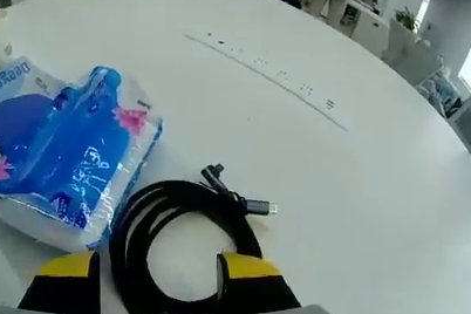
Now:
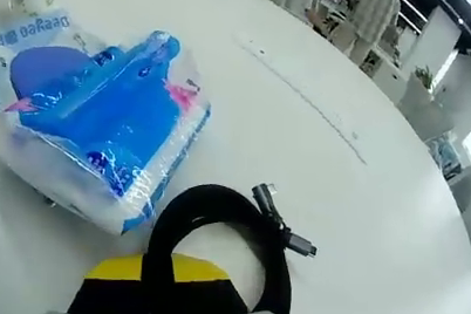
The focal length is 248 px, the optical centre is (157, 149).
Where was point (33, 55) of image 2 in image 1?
[4, 109]
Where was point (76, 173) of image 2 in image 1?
[44, 219]
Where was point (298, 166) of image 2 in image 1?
[263, 155]
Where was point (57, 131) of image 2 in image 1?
[23, 189]
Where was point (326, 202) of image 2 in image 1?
[298, 183]
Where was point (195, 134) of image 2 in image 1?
[149, 149]
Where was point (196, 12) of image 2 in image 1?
[152, 18]
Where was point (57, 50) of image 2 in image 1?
[24, 99]
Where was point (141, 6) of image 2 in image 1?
[97, 27]
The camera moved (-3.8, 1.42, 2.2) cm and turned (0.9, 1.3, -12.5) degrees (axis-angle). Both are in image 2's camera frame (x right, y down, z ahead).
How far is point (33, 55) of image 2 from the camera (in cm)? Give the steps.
Same point in image 1: (4, 109)
Lens distortion: too large to triangulate
Depth: about 19.9 cm
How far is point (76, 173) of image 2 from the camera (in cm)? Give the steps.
Same point in image 1: (44, 219)
Lens distortion: too large to triangulate
Depth: about 10.2 cm
